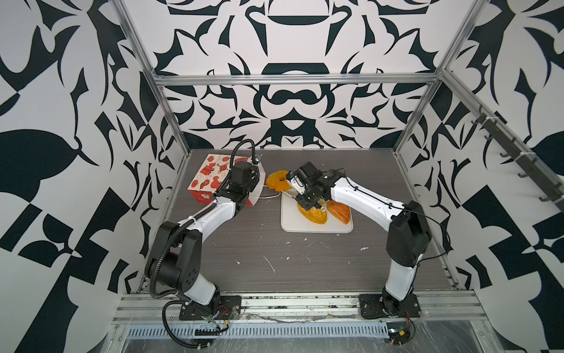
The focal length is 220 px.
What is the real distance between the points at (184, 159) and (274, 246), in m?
0.737
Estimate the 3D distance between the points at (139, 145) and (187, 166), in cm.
33.0
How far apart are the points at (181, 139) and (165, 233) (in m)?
0.836
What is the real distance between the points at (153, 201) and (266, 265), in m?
0.552
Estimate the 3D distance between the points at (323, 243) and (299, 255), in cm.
11.3
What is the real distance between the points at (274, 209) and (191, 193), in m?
0.360
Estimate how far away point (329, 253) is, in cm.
87.3
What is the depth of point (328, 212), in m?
0.983
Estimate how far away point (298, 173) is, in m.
0.719
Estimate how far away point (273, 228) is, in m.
0.941
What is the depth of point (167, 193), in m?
1.111
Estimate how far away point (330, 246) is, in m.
0.892
